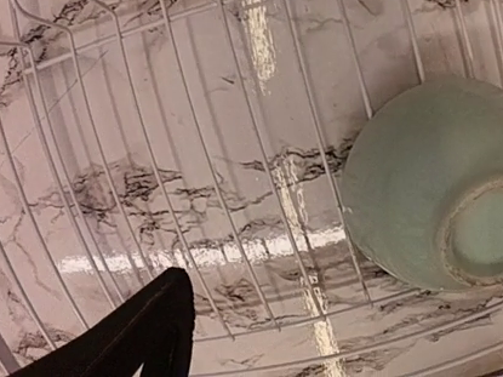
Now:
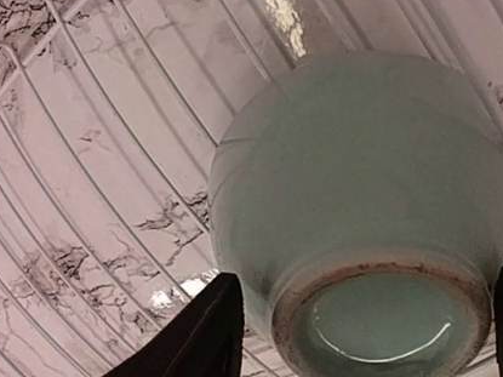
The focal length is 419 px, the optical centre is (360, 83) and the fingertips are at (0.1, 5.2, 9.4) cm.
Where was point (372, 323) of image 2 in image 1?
[488, 233]
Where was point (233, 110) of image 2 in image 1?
[367, 96]
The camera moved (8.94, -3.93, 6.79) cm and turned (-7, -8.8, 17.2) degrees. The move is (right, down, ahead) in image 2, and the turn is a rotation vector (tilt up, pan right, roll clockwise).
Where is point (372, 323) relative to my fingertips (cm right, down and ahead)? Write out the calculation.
Same point in image 1: (488, 233)
Lens distortion: too large to triangulate
Depth by eye ≈ 9.0 cm
Right of the camera ≈ 0.3 cm
Down from the camera ≈ 5.8 cm
From the fingertips = (right, down, depth) - fingertips = (0.3, 5.8, 9.0) - (0.1, 5.2, 9.4) = (0.2, 0.6, -0.4) cm
Would closing now pinch that exact spot? yes
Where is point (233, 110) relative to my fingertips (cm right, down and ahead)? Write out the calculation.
Same point in image 1: (367, 96)
Lens distortion: small
With the camera's turn undone = (367, 96) rotated by (7, 8.8, -17.2) degrees = (427, 33)
Disparity in x = 427 - 233 = 194 px
Pixels from centre = 427 - 360 = 67 px
Depth = (focal length * move right - pixels from centre * move ahead) / disparity = (419 * 8.94 - 67 * 6.79) / 194 = (3745.86 - 454.93) / 194 = 3290.93 / 194 = 17.0 cm
Right of the camera ≈ -5.3 cm
Down from the camera ≈ 1.2 cm
From the fingertips = (right, down, depth) - fingertips = (-5.3, 1.2, 17.0) - (0.1, 5.2, 9.4) = (-5.4, -4.0, 7.6) cm
Would closing now pinch that exact spot? no
